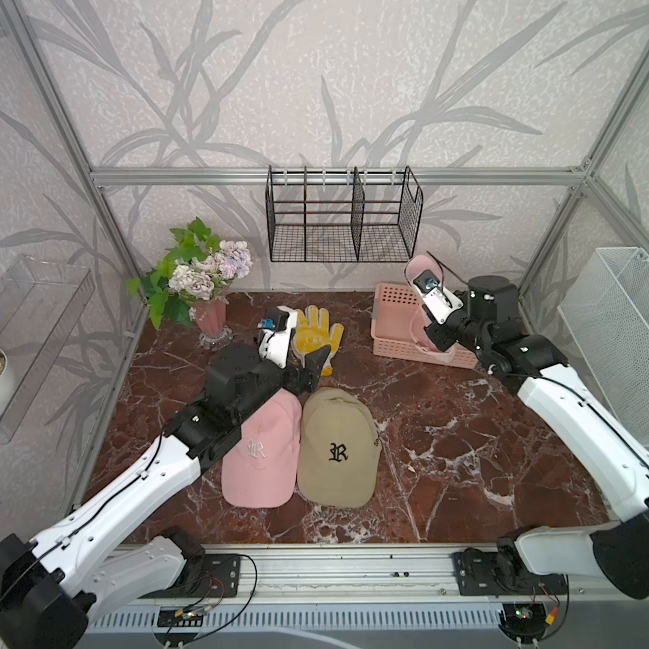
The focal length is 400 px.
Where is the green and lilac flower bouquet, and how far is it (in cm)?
(198, 266), 86.6 cm
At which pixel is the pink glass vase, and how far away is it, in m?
(215, 335), 1.071 m
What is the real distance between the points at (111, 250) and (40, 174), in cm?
29.3
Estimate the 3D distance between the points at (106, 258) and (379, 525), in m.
0.944
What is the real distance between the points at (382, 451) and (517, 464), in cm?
30.3
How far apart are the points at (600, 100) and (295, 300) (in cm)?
86.4
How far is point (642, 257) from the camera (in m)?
0.781
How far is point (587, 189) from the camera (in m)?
0.961
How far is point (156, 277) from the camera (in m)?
0.817
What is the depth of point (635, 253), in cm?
79.6
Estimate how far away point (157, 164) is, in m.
0.958
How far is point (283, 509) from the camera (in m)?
0.823
